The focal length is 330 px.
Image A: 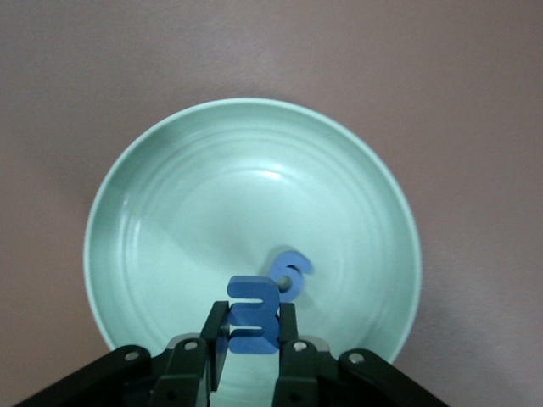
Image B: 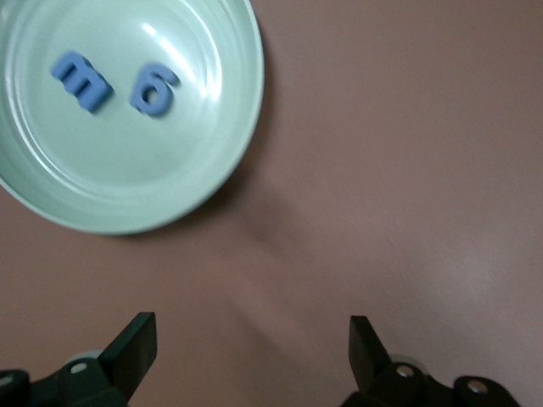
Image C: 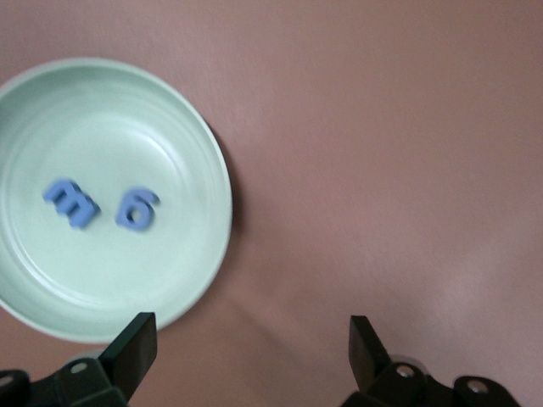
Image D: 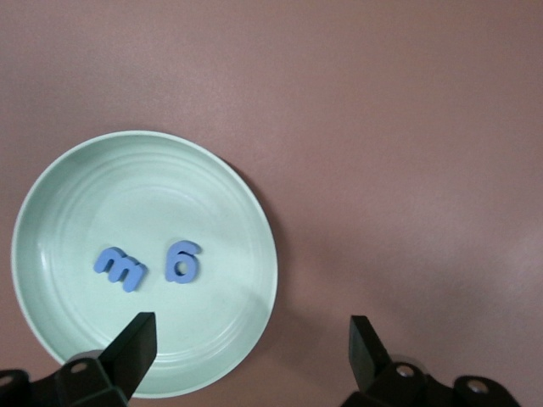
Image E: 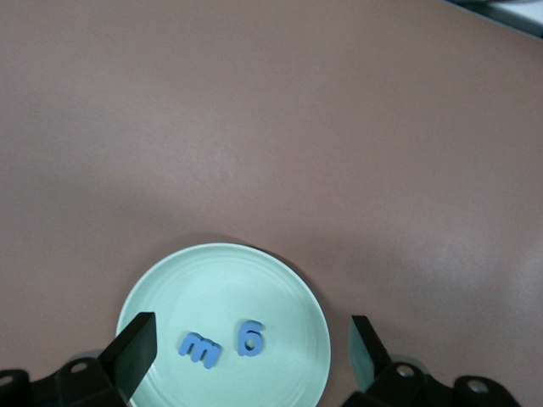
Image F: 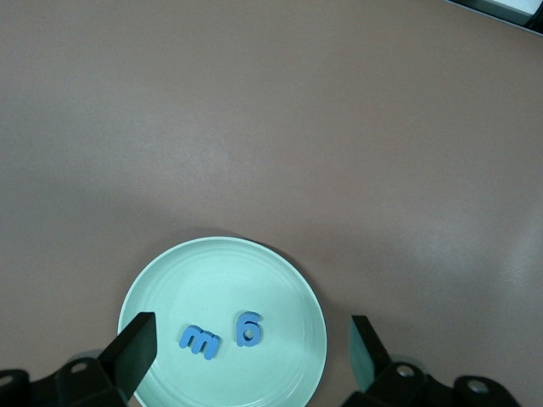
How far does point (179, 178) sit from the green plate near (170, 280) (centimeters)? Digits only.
10.3

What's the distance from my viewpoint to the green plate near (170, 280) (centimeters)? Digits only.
33.0

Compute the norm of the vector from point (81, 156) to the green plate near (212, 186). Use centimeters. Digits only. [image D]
9.8

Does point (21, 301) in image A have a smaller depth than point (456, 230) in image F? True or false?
True.

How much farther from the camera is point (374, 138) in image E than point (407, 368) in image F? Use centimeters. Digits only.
21.5

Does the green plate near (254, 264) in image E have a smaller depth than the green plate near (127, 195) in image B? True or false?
False.

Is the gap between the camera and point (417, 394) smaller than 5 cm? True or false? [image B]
False.

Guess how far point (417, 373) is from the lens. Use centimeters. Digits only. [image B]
10.3

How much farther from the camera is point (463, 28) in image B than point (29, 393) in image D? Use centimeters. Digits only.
10.9

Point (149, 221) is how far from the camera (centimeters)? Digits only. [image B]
20.8

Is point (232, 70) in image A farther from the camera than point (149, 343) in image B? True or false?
True.

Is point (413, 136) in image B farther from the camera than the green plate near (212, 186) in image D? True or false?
False.

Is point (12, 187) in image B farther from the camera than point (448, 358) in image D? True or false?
False.

